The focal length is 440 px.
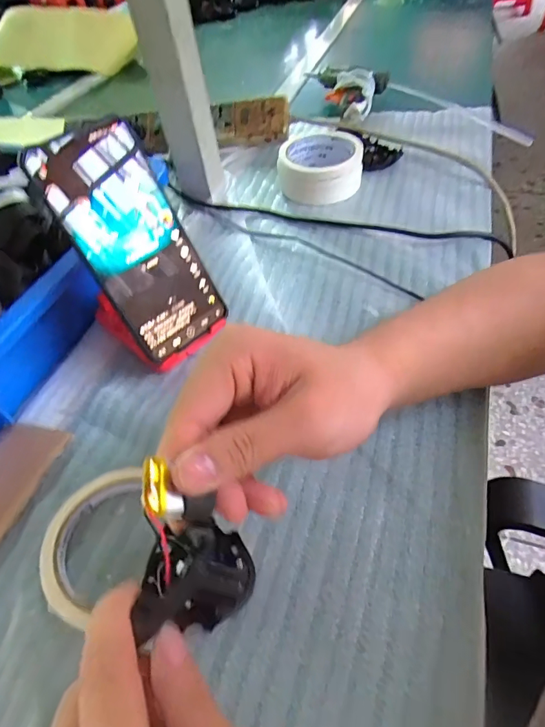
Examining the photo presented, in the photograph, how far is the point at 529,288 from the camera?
0.290 metres

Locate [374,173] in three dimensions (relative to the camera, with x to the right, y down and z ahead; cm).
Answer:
(12.4, -23.1, 53.1)

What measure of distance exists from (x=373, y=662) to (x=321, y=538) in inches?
2.63

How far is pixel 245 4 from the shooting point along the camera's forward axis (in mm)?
1361

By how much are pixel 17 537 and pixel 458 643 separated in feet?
0.872

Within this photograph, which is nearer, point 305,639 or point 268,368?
point 268,368

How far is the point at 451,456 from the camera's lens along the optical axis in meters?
0.293

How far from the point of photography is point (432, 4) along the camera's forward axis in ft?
3.612

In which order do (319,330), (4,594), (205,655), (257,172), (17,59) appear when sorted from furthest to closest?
(17,59) → (257,172) → (319,330) → (4,594) → (205,655)

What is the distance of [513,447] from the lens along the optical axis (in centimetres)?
111.0

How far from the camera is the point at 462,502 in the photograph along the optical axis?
0.275m

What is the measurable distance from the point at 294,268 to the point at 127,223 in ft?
0.576

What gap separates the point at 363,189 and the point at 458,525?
1.280ft

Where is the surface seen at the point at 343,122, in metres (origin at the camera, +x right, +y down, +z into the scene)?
(0.100, -0.339, 0.614)

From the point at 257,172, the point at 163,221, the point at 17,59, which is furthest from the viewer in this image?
the point at 17,59

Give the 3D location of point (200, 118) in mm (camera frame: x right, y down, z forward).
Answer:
(-77, -261, 465)

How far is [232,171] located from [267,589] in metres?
0.494

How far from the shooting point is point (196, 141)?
0.468 m

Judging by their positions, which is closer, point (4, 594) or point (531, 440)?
point (4, 594)

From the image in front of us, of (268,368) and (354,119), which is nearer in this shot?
(268,368)

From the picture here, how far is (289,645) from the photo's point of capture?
0.233 meters

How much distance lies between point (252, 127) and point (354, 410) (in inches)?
20.71

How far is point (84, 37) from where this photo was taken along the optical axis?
0.883 m
